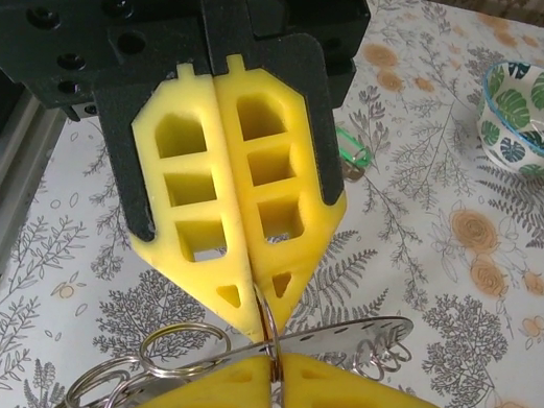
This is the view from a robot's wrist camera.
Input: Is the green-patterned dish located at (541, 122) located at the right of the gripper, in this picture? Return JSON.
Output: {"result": true}
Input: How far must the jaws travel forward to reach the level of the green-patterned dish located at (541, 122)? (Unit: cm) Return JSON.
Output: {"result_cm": 31.9}
